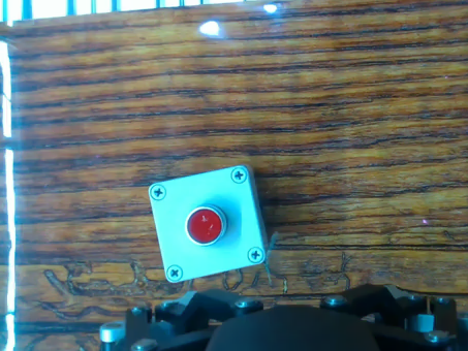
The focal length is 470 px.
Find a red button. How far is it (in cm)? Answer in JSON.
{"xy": [204, 225], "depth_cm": 31.5}
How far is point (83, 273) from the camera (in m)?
0.407
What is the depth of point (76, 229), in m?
0.407
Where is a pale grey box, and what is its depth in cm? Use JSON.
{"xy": [237, 202], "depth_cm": 32.9}
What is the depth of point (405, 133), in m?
0.410
